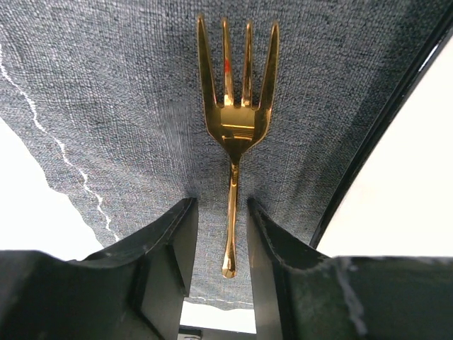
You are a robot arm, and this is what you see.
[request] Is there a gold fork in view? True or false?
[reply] True.
